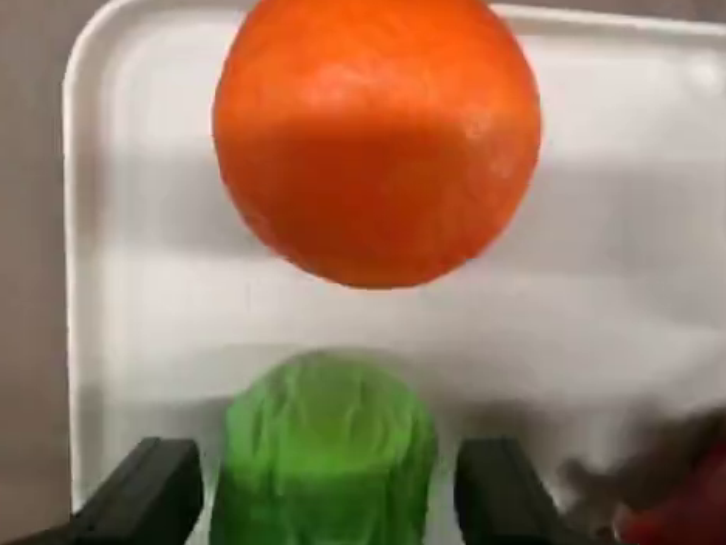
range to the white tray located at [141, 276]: 19 centimetres.
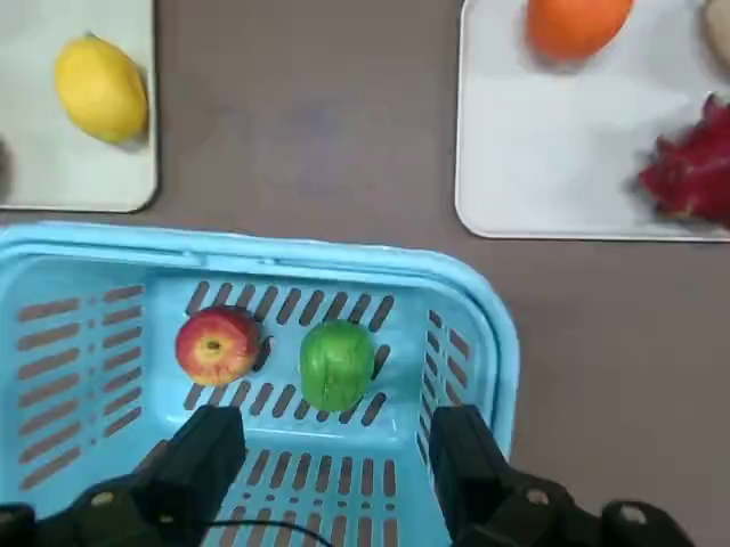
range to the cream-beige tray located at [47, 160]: 41 centimetres.
